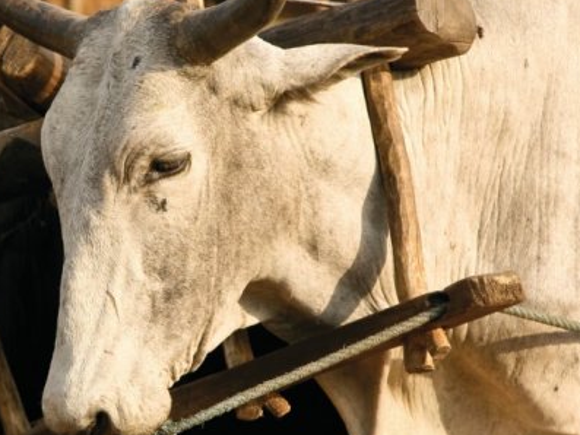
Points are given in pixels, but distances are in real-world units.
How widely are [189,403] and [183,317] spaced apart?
37 centimetres

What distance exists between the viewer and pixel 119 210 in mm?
2609

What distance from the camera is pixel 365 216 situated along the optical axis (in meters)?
2.91

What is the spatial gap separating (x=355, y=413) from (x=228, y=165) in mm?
629

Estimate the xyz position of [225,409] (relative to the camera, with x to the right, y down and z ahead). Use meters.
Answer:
(-0.11, 0.33, 2.92)

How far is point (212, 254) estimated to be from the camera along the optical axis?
8.81 ft

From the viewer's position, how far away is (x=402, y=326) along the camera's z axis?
279 centimetres

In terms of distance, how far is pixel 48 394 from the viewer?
2.54 meters

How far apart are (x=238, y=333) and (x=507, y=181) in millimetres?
561

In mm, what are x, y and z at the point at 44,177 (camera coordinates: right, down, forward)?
(-489, -81, 3381)

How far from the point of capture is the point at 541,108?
3029mm

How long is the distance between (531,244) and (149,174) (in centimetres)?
74

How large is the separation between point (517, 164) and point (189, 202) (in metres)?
0.68

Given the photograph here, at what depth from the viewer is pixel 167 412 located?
264cm

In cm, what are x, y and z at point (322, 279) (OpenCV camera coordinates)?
(5, 11, 290)

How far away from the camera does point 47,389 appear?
8.43 ft

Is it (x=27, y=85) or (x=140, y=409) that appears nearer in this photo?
(x=140, y=409)

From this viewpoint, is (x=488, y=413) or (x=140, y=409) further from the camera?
(x=488, y=413)

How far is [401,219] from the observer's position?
2.87 m

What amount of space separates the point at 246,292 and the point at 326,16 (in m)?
0.49
